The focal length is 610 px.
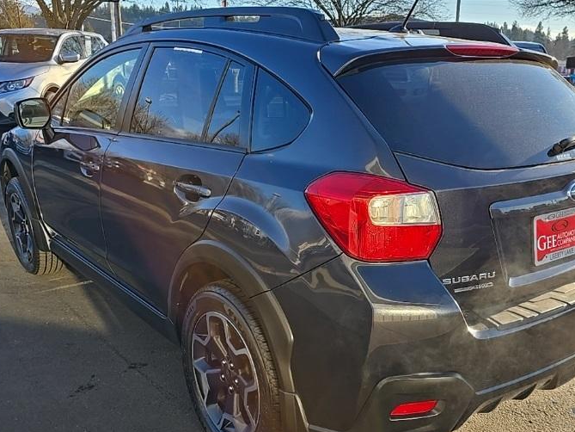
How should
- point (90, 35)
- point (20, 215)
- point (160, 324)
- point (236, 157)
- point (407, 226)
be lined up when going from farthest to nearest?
point (90, 35), point (20, 215), point (160, 324), point (236, 157), point (407, 226)

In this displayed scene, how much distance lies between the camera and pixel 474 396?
2.04 meters

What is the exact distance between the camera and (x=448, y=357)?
6.46 ft

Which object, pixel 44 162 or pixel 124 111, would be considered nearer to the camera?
pixel 124 111

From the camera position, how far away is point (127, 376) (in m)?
3.38

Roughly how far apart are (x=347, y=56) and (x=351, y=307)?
957 mm

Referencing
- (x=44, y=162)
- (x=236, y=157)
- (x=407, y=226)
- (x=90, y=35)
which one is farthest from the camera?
(x=90, y=35)

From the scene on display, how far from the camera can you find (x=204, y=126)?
2.78 meters

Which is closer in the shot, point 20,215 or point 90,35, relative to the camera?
point 20,215

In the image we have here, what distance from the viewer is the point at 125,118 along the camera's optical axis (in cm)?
336

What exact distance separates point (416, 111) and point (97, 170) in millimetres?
1971

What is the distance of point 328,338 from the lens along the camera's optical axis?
80.3 inches

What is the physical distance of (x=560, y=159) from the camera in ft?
7.61

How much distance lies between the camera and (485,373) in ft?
6.69

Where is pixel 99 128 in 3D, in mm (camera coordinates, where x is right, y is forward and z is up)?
(-1055, 3582, 485)

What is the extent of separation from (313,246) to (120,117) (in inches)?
70.0

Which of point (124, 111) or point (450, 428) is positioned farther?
point (124, 111)

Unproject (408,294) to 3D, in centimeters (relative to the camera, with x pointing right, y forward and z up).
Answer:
(39, 193, -25)

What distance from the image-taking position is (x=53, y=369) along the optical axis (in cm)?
347

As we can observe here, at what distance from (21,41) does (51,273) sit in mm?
8460

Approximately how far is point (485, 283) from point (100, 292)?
10.7ft

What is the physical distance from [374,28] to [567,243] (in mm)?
1720

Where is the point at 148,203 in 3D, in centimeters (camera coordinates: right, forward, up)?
(-66, 298, 6)
